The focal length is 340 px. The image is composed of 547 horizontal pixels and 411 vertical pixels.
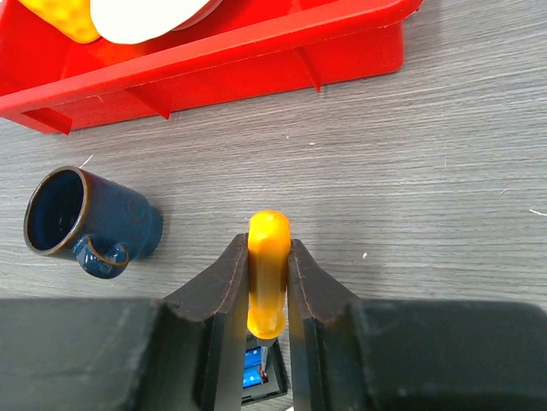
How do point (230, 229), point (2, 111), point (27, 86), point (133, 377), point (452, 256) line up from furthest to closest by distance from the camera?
point (27, 86) > point (2, 111) > point (230, 229) > point (452, 256) > point (133, 377)

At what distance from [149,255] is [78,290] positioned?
0.292 feet

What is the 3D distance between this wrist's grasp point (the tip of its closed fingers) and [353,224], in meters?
0.089

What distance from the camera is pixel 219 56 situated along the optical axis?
20.8 centimetres

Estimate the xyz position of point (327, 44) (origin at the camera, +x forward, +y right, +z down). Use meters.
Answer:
(0.203, 0.032, -0.098)

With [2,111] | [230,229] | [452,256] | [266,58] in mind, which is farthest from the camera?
[2,111]

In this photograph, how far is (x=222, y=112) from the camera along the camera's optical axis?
0.966 ft

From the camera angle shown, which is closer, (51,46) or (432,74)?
(432,74)

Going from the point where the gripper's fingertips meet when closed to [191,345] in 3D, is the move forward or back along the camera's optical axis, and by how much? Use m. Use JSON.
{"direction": "back", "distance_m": 0.101}

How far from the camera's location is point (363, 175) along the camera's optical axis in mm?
226

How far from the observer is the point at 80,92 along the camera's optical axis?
0.260 metres

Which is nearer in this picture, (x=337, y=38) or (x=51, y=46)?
(x=337, y=38)

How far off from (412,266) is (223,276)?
0.460 ft

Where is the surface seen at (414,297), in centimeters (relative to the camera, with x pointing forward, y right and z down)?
(19.3, 8.1, 5.3)

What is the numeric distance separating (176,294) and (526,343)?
71mm

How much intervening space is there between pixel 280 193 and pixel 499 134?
0.143 metres

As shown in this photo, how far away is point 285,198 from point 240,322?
16.2 cm

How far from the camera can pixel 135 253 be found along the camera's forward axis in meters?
0.258

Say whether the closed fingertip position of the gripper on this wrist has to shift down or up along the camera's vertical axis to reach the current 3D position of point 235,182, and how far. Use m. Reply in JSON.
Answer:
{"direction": "up", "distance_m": 0.036}

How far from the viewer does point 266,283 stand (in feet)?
0.421

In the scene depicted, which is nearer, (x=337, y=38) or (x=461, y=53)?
(x=337, y=38)

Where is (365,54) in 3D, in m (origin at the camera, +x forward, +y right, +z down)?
(0.214, 0.058, -0.097)

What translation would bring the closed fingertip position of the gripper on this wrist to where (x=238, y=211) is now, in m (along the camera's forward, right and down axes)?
(0.110, -0.026, -0.013)

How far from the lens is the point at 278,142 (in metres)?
0.262

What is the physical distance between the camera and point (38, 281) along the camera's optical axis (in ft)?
1.096

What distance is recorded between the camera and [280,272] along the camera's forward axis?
0.126 metres

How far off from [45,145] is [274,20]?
34.6 centimetres
